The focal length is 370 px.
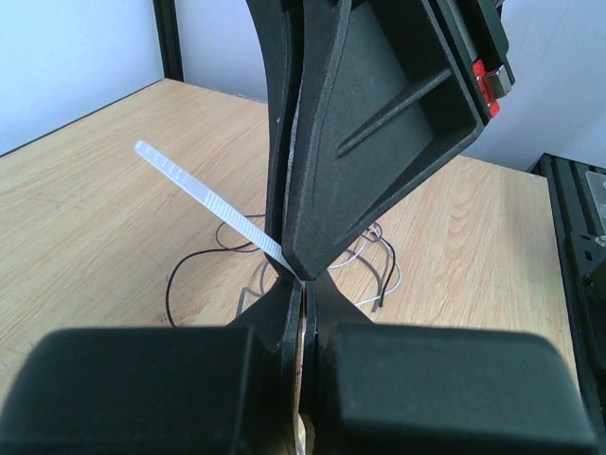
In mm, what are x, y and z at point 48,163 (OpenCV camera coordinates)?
(-334, -86, 481)

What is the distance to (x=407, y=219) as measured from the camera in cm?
46.3

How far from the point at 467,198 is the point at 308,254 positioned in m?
0.466

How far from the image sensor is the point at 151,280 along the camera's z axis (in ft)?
1.182

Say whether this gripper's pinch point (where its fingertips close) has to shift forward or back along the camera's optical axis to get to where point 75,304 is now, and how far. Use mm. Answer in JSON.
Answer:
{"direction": "forward", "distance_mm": 182}

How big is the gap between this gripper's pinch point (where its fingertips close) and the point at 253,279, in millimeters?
229

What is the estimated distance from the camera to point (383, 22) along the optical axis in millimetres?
108

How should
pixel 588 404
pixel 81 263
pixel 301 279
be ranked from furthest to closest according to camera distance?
1. pixel 81 263
2. pixel 588 404
3. pixel 301 279

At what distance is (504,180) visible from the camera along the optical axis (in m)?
0.550

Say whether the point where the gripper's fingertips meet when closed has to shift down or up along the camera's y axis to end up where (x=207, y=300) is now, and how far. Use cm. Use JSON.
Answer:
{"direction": "down", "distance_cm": 4.9}

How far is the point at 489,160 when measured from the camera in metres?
0.657

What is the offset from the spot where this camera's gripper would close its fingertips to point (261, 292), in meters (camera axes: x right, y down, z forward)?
(-0.034, 0.044, 0.212)

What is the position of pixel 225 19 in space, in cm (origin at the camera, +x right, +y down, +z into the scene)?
(-14.3, -38.6, 67.8)

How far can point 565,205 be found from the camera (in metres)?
0.513

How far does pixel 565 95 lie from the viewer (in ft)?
1.803

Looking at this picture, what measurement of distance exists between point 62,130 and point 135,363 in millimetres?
633

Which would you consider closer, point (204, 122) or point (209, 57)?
point (204, 122)

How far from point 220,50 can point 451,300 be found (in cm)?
62.6

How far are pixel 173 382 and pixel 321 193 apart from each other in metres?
0.075

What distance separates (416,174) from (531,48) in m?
0.559

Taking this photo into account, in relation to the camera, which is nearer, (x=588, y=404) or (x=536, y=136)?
(x=588, y=404)

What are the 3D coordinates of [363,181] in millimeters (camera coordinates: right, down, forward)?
(17, -14, 108)

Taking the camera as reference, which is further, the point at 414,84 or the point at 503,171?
the point at 503,171

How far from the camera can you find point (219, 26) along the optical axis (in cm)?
69.1

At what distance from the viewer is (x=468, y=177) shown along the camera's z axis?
1.793 feet

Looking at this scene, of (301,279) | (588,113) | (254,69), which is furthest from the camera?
(254,69)
